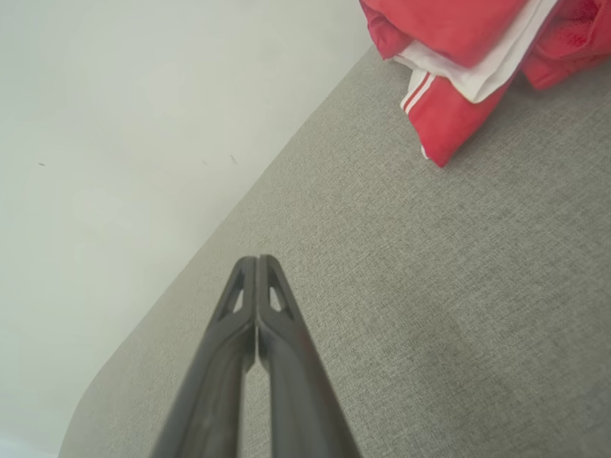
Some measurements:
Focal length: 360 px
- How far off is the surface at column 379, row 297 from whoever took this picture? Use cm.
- 22.0 cm.
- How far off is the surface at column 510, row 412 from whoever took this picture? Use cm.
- 14.2 cm.
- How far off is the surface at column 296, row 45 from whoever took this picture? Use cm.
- 52.8 cm.
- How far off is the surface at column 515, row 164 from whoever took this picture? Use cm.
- 20.2 cm.
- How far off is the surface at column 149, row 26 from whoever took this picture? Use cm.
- 47.9 cm.
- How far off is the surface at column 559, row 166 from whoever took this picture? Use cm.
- 18.2 cm.
